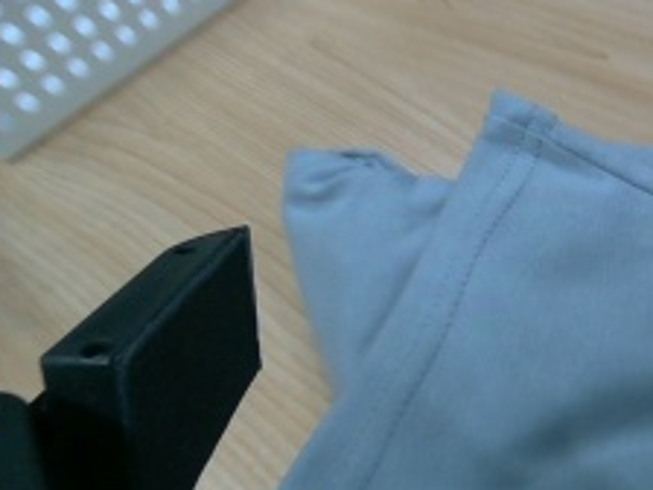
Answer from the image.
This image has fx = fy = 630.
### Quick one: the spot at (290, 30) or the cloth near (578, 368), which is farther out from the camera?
The spot at (290, 30) sits farther back.

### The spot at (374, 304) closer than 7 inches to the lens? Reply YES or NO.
NO.

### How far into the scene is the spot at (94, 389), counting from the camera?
Looks like 68 millimetres.

